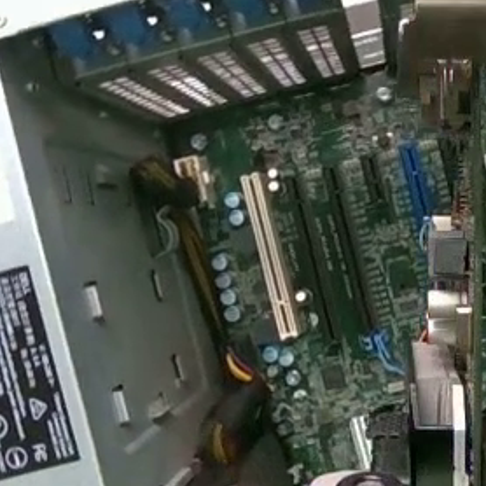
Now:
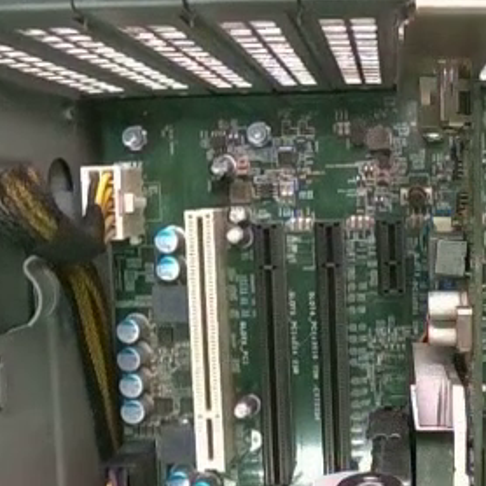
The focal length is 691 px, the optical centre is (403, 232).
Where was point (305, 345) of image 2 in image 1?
[332, 250]
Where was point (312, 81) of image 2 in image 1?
[303, 80]
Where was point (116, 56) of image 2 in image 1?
[191, 81]
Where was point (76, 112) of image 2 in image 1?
[159, 132]
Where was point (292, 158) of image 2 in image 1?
[300, 132]
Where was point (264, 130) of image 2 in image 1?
[279, 119]
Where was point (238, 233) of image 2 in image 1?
[276, 184]
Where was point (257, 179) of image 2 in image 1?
[281, 150]
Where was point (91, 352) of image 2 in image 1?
[199, 278]
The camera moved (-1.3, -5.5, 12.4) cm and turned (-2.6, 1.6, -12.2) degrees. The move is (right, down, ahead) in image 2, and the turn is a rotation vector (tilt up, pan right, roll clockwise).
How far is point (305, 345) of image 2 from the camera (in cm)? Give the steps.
Match in image 1: (332, 250)
Lens distortion: small
Corrected for the turn = (332, 250) rotated by (2.6, -1.6, 12.2) degrees = (314, 201)
Parallax in y = 201 - 345 = -144 px
Pixels from centre = 201 - 232 = -31 px
Depth = (focal length * move down - pixels from centre * move ahead) / parallax = (691 * (-5.5) - (-31) * 12.4) / (-144) = (-3800.5 - (-384.4)) / (-144) = -3416.1 / (-144) = 23.7 cm
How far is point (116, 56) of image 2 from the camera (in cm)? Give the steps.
Match in image 1: (191, 81)
Lens distortion: small
Corrected for the turn = (191, 81) rotated by (2.6, -1.6, 12.2) degrees = (208, 2)
Parallax in x = 208 - 116 = 92 px
Pixels from centre = 208 - 403 = -195 px
Depth = (focal length * move right - pixels from centre * move ahead) / parallax = (691 * (-1.3) - (-195) * 12.4) / 92 = (-898.3 - (-2418)) / 92 = 1519.7 / 92 = 16.5 cm
